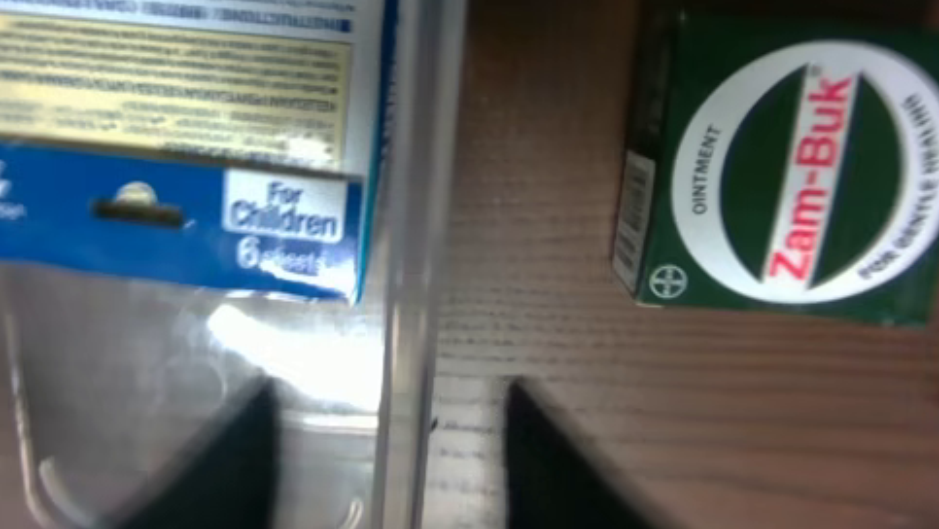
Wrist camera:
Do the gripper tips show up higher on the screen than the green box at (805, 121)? no
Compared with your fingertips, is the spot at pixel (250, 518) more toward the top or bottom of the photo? bottom
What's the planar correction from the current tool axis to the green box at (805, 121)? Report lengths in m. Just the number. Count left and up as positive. -0.085, 0.032
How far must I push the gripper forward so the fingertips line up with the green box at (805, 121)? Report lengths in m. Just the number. 0.052
